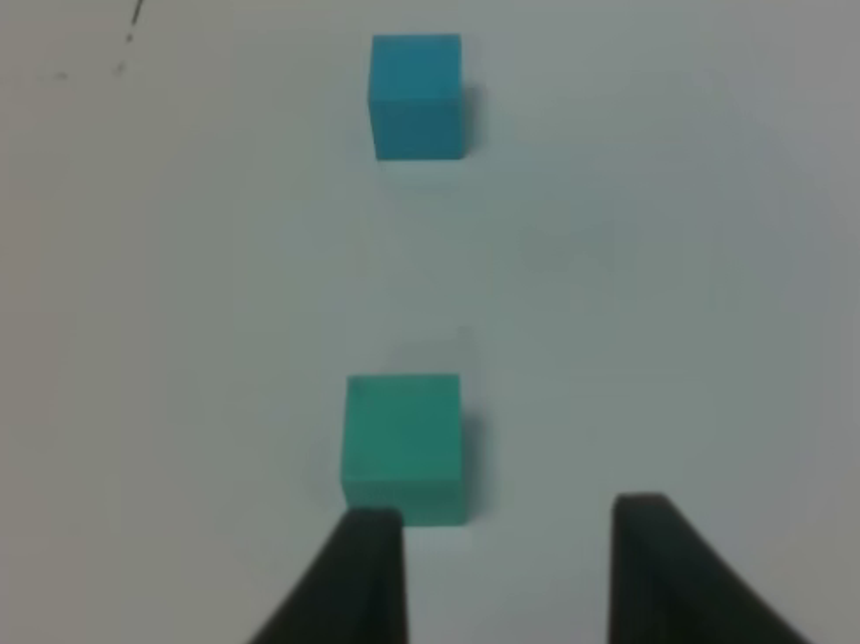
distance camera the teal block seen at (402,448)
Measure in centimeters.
Estimated at 35.2 cm.

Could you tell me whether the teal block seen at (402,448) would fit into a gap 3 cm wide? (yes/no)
no

